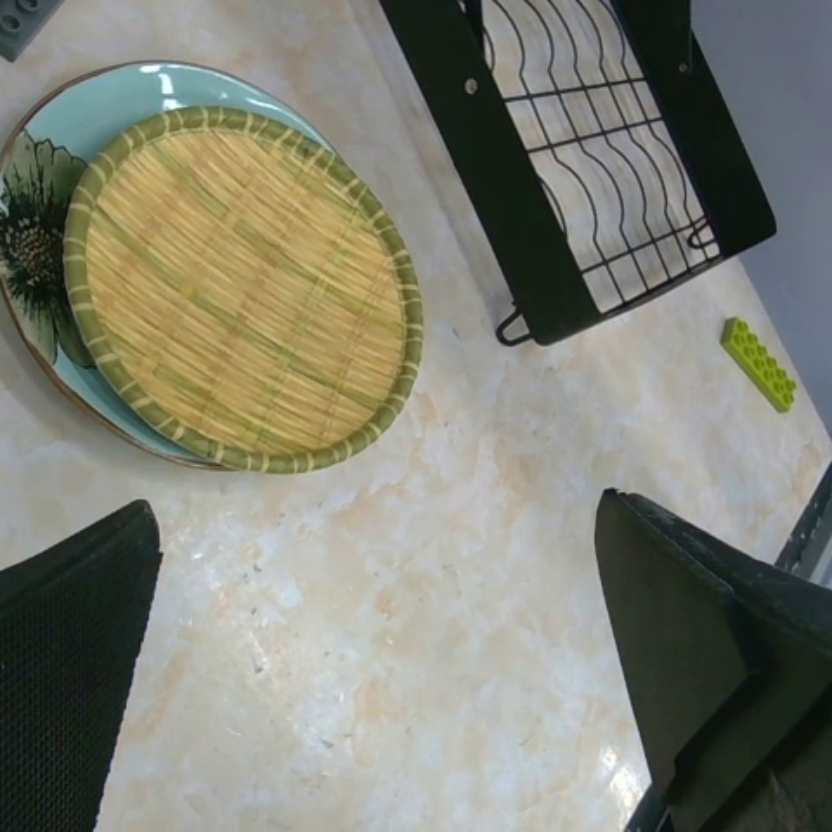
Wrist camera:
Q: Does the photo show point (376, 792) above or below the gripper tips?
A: below
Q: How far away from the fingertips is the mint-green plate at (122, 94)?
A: 28.1 cm
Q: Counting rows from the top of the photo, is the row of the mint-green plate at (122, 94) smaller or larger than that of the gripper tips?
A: smaller
